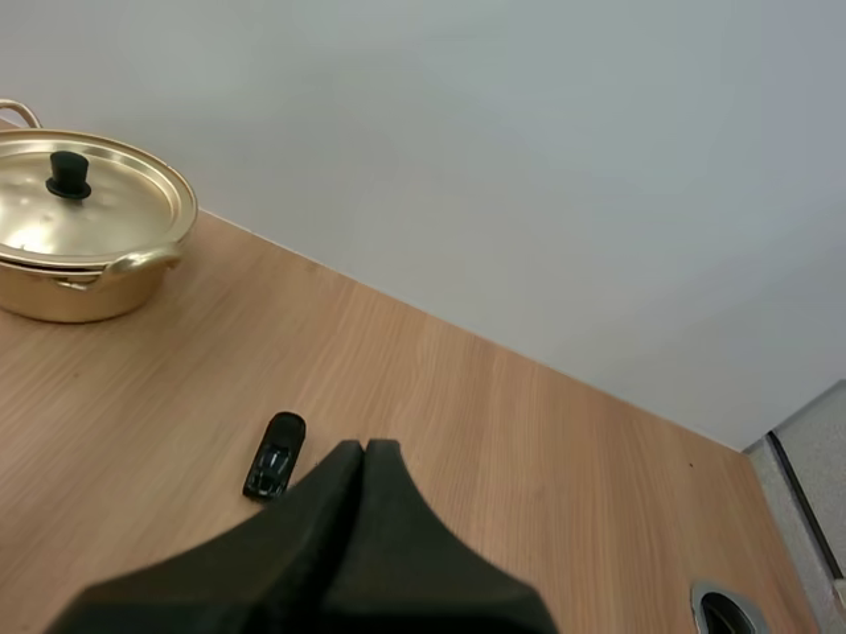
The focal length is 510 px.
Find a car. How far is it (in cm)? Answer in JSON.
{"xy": [275, 456], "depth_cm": 35.2}
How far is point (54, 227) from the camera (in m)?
0.345
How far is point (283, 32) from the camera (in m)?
0.417
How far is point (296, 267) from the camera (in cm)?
53.0
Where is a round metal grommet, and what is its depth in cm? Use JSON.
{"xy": [721, 612], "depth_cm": 42.4}
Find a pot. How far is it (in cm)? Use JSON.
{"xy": [79, 283], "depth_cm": 34.3}
